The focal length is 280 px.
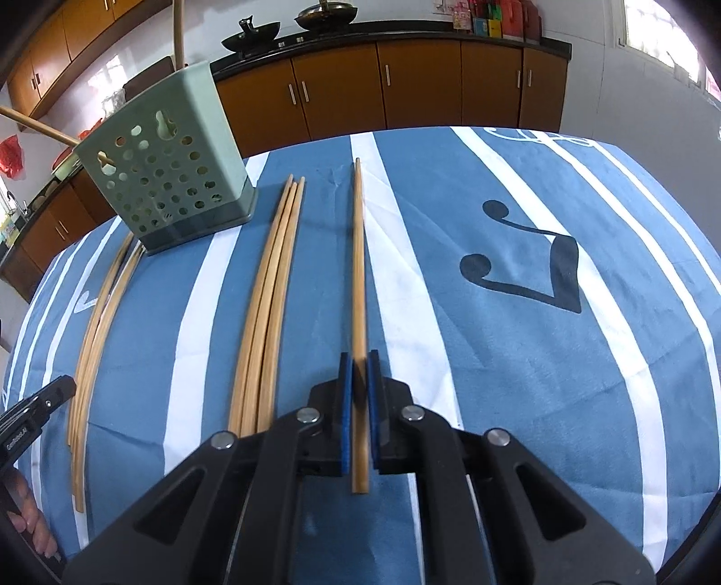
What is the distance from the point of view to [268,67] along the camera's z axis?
2.754ft

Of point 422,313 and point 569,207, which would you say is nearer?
point 422,313

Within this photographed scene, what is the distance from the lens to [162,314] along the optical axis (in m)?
0.168

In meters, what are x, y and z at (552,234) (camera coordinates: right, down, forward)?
(0.144, -0.044, 0.166)

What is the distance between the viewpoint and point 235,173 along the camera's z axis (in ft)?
0.643

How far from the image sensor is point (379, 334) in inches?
5.46

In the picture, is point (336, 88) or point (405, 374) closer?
point (405, 374)

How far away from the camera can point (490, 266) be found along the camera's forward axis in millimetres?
156

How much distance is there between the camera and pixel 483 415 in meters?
0.106

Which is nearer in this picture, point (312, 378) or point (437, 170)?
point (312, 378)

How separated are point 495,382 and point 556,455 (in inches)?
1.98

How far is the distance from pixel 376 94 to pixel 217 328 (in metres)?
1.295

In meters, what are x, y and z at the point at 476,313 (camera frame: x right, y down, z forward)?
(0.062, 0.011, 0.138)

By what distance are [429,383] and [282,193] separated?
20.5cm

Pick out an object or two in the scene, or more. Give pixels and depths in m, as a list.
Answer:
- holder [166, 171]: 0.160 m

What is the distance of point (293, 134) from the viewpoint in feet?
3.716

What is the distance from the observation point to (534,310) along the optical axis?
13.2 centimetres

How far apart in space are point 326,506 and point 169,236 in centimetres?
24.7
